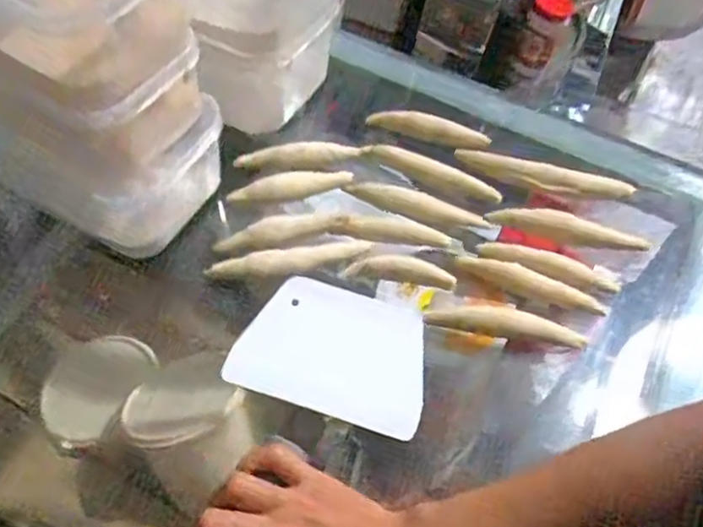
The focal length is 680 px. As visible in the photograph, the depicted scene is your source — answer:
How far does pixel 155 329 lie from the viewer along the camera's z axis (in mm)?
1062

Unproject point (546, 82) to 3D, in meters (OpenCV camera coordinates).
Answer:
(0.296, -0.276, 1.029)

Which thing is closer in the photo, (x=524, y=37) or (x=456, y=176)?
(x=456, y=176)

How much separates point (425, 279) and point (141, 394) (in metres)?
0.525

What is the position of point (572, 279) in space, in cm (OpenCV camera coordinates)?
(19.2, 1.4, 58.5)

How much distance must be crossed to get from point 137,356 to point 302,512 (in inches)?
27.85

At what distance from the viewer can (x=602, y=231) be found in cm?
61.3

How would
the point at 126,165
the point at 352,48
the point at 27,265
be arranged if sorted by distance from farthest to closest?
the point at 27,265 → the point at 352,48 → the point at 126,165

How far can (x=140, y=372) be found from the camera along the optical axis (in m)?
1.063

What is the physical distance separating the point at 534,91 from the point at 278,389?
726 mm

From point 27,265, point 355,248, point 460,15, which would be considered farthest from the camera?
point 460,15

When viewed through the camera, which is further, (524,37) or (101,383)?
(101,383)

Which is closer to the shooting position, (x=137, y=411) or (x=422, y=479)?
(x=137, y=411)

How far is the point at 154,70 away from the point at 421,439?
909 mm

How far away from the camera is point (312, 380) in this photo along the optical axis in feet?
1.711

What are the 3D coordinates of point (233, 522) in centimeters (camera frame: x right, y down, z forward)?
(-7.2, 15.9, 41.4)

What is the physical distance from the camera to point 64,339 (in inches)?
40.92

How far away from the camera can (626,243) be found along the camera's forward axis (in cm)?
61.3

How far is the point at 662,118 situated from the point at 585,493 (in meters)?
1.785

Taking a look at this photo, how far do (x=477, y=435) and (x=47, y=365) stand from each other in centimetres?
72.8

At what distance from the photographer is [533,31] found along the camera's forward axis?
3.064 feet

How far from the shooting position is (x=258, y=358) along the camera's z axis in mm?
526

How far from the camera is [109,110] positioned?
1.473 feet
